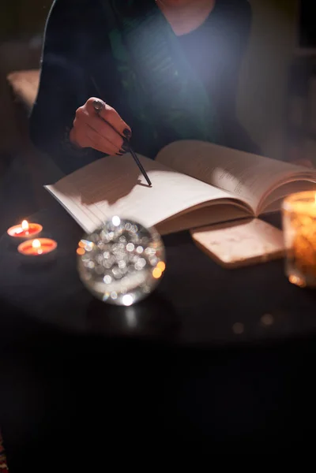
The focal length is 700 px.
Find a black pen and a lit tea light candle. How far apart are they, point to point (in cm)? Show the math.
Black pen: at (126, 143), depth ≈ 84.4 cm
Lit tea light candle: at (38, 248), depth ≈ 72.0 cm
Gap in the image plane ≈ 15.1 cm
Depth gap = 84.4 - 72.0 = 12.4 cm
Distance = sqrt(gap in the image plane^2 + depth gap^2) = sqrt(15.1^2 + 12.4^2) = 19.5 cm
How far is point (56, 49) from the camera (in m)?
1.014
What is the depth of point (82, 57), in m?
1.031
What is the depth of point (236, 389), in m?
0.608
